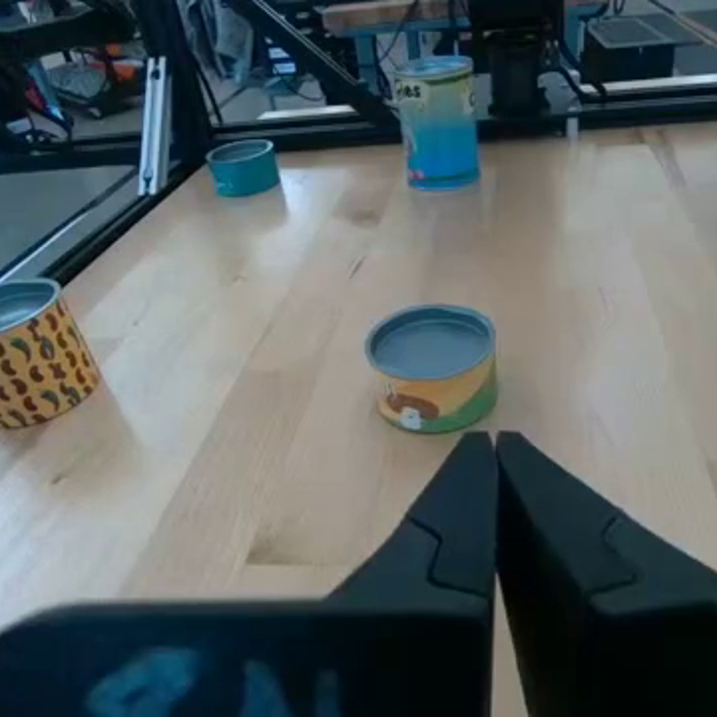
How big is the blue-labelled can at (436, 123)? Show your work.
True span ≈ 10.8 cm
Opposite edges: (432, 56), (440, 188)
Span in the image = √((440 - 432)² + (188 - 56)²) = 132 px
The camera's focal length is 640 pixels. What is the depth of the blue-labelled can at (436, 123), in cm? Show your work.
Distance = focal length · true span / span in the image = 640 · 10.8 / 132 = 52.4 cm
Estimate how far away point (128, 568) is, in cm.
26.1
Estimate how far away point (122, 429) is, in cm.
33.8
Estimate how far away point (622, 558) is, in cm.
6.4
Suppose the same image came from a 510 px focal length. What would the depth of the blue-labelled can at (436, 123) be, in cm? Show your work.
Distance = focal length · true span / span in the image = 510 · 10.8 / 132 = 41.7 cm
